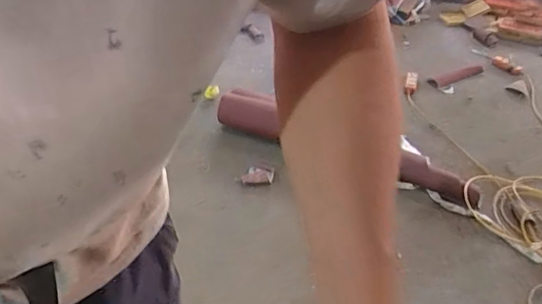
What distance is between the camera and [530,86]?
254.7 cm

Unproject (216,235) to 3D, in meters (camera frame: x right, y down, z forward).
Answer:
(-0.181, 0.278, 1.619)

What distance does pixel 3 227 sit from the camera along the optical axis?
0.29 metres

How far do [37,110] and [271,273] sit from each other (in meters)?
1.35

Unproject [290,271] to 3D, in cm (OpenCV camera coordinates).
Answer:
(6.3, 38.0, 154.1)

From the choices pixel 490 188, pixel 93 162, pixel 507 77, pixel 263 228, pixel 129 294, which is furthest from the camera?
pixel 507 77

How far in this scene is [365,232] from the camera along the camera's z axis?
0.31m

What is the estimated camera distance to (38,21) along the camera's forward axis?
8.87 inches

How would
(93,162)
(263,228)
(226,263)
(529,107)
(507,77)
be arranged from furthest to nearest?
(507,77) → (529,107) → (263,228) → (226,263) → (93,162)

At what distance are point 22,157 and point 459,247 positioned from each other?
1.64 meters

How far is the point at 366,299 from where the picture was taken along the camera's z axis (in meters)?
0.30

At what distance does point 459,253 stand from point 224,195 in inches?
33.21

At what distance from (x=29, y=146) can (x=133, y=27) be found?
8.4 centimetres

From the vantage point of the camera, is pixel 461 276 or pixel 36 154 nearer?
pixel 36 154

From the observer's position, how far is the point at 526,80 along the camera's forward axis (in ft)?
8.47

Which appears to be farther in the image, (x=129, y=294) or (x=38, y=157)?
(x=129, y=294)

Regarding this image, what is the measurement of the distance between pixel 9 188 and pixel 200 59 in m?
0.13

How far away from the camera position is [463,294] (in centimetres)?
153.9

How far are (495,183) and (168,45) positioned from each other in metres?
1.87

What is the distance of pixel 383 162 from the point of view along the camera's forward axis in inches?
12.70

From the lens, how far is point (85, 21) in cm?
23.8

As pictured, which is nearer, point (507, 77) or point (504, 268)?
point (504, 268)

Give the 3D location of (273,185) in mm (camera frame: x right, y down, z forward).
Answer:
(11, 128, 1843)
